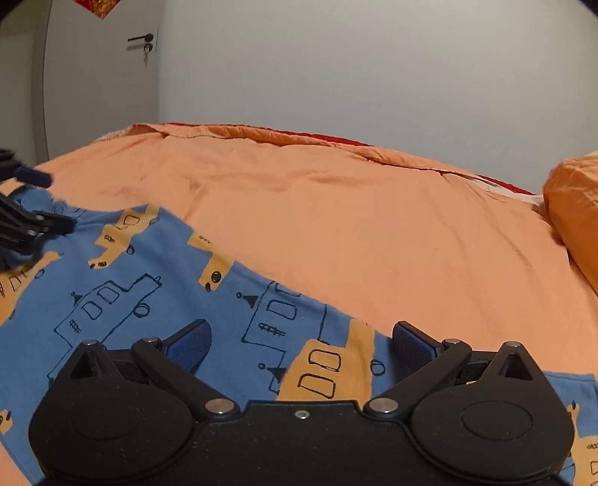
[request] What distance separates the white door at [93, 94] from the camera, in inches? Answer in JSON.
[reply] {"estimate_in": 41.3}
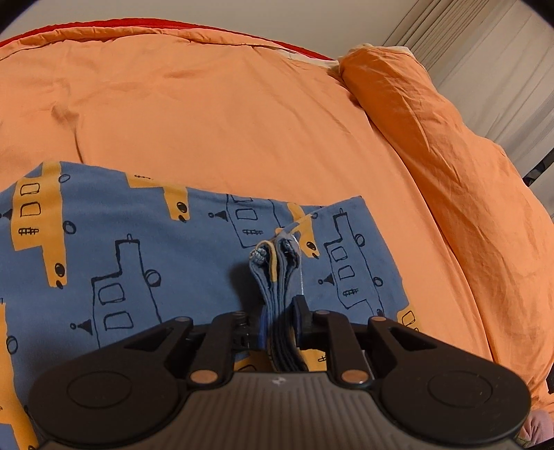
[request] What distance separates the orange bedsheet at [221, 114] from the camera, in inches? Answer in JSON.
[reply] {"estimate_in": 9.8}
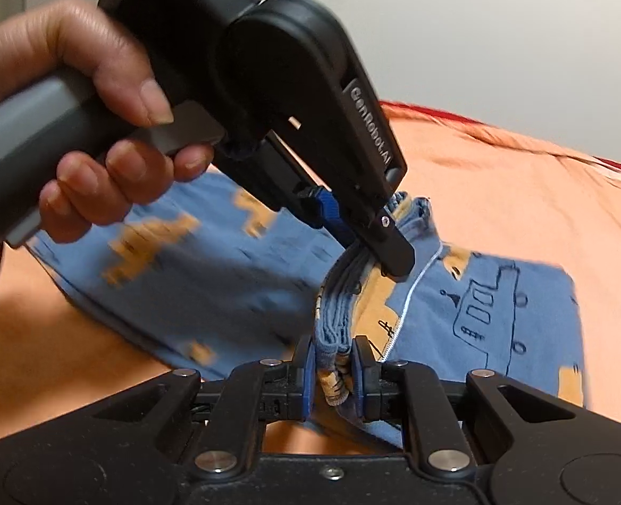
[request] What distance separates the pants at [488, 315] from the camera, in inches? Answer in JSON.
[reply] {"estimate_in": 9.2}
